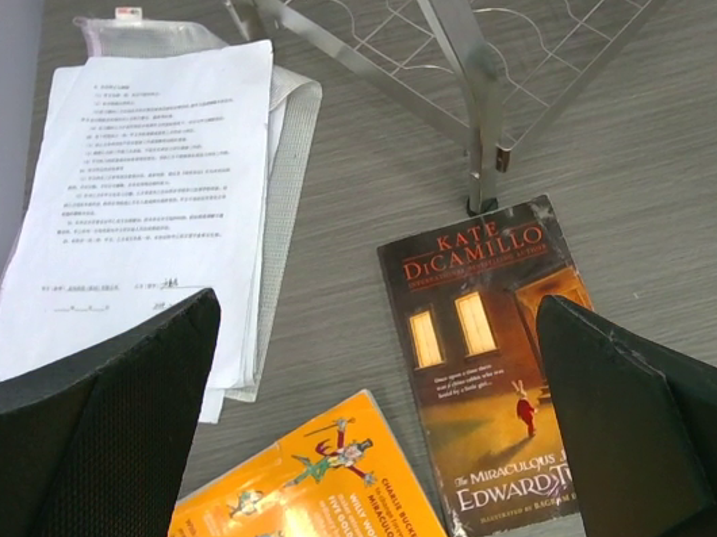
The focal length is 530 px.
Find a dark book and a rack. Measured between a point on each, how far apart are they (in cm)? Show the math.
Dark book: at (470, 282), depth ≈ 36.5 cm
Rack: at (497, 15), depth ≈ 42.6 cm
Difference across the image ≈ 21.2 cm
Depth difference = 42.6 − 36.5 = 6.1 cm
Distance = √(difference across the image² + depth difference²) = √(21.2² + 6.1²) = 22.1 cm
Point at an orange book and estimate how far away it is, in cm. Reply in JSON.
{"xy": [334, 493], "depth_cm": 32.5}
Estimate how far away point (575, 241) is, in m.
0.382
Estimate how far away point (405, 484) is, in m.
0.323
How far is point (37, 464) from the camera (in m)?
0.070
